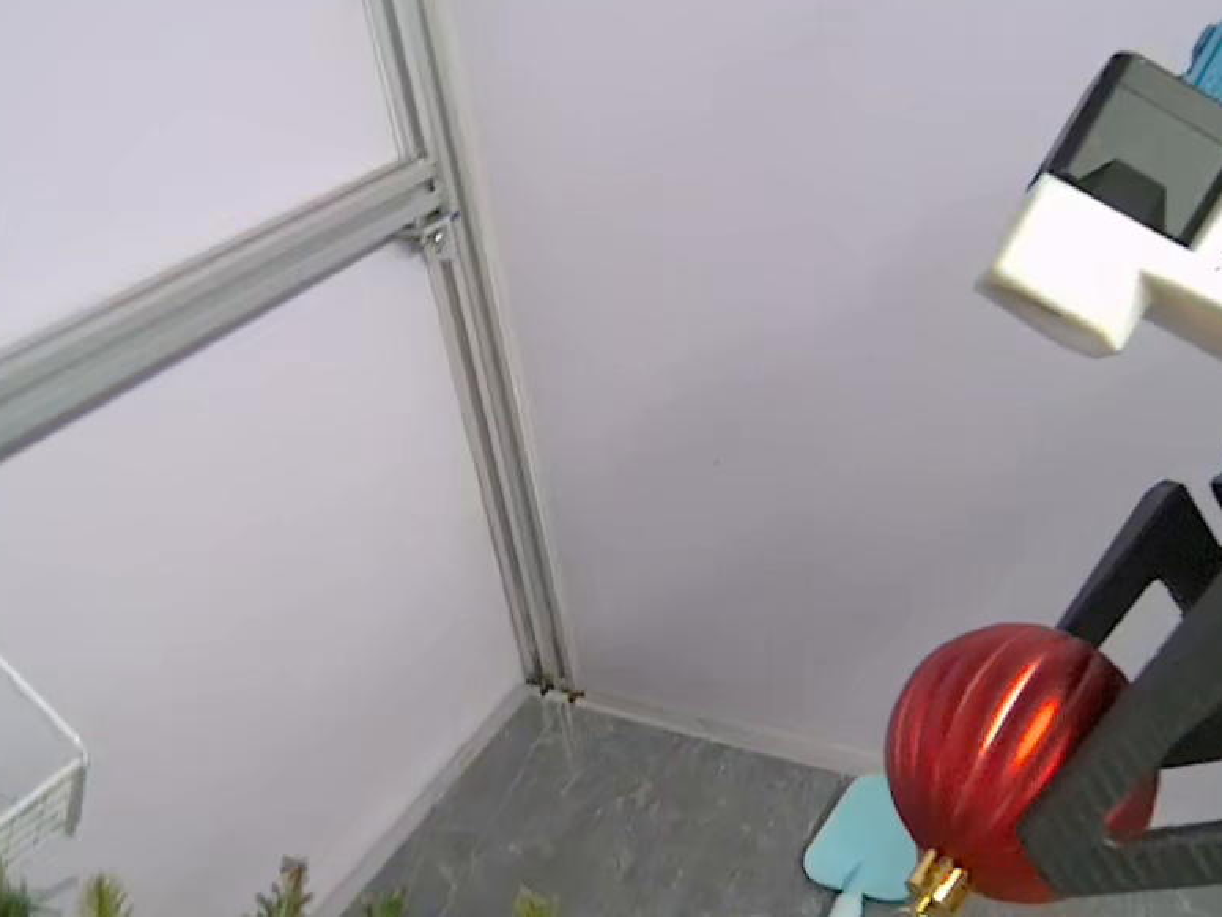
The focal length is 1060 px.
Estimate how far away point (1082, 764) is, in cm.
18.7
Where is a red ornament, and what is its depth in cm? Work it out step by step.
Pixel: (1016, 690)
Opposite edges: (936, 916), (1032, 625)
Size in the image = sqrt((1032 - 936)**2 + (916 - 625)**2) = 306 px
Actual size ~ 5.6 cm
Distance = focal length * actual size / size in the image = 1060 * 5.6 / 306 = 19.4 cm
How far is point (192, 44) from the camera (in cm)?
58.4
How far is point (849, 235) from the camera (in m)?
0.645
